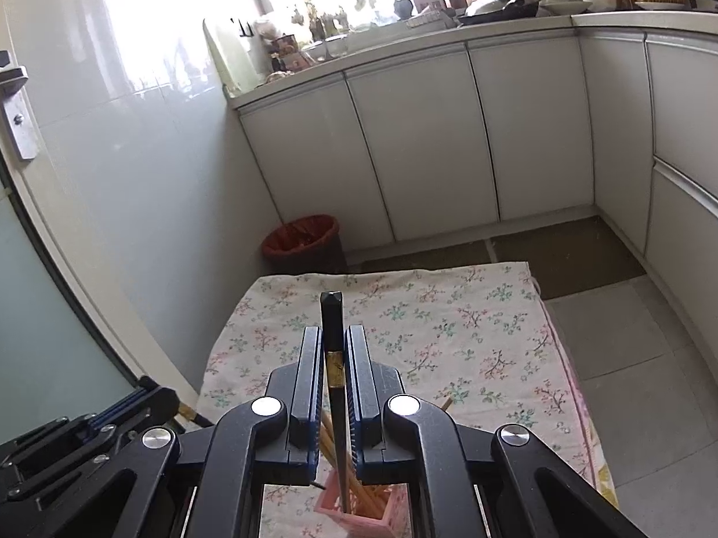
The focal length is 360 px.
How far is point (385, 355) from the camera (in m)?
0.561
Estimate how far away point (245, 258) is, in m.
1.045
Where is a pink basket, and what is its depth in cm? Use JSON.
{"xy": [389, 527], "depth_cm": 25.9}
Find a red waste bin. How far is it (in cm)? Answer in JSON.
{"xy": [305, 254], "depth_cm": 103.7}
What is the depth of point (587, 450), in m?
0.290
